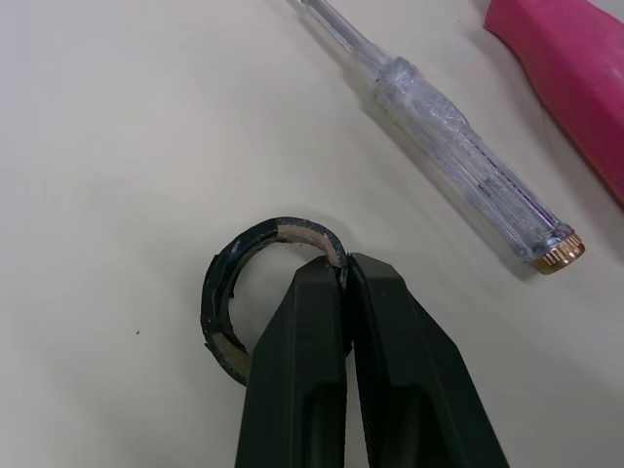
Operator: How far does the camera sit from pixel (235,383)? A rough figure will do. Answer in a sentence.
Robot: The depth of pixel (235,383) is 4 inches.
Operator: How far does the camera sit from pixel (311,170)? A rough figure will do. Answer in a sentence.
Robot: The depth of pixel (311,170) is 5 inches.
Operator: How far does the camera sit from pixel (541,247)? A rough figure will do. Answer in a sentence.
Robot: The depth of pixel (541,247) is 4 inches.
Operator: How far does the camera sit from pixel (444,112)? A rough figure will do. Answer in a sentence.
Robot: The depth of pixel (444,112) is 4 inches.
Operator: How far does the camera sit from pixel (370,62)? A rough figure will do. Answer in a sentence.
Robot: The depth of pixel (370,62) is 5 inches.
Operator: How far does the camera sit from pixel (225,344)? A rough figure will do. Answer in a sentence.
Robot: The depth of pixel (225,344) is 4 inches.
